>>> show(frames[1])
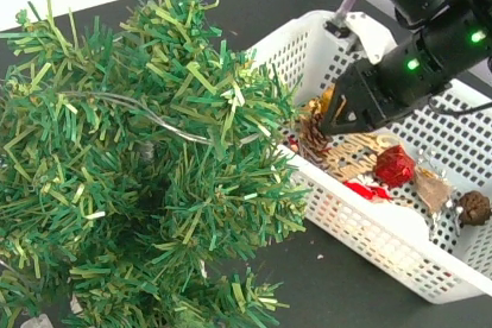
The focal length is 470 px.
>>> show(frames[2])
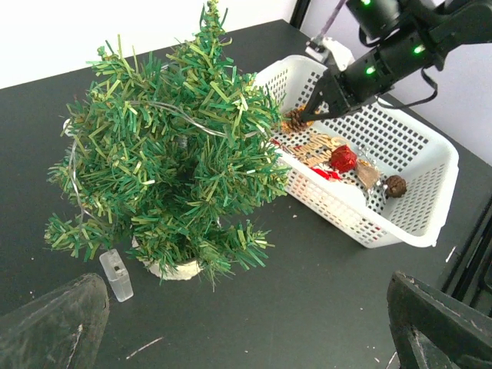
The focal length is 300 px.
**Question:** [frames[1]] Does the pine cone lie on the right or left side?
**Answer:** Right.

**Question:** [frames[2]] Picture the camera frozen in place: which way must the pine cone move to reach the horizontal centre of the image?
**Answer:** Left.

